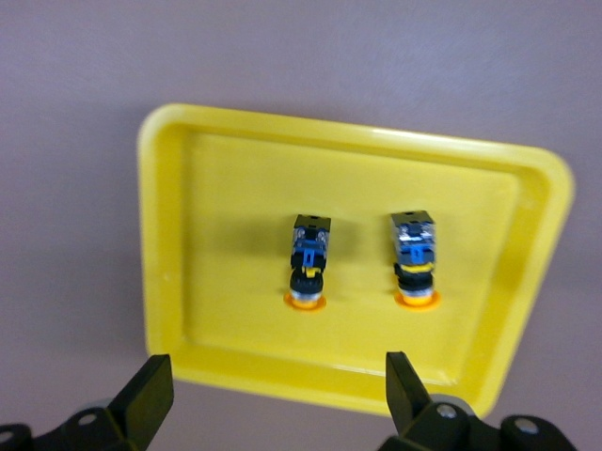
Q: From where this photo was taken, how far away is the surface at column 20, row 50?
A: 0.300 m
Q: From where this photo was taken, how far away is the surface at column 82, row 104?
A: 0.309 m
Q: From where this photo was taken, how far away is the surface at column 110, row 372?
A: 0.405 m
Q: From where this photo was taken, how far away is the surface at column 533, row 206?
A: 0.281 m
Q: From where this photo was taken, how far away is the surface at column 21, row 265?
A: 0.371 m
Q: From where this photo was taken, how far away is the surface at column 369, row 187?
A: 0.306 m
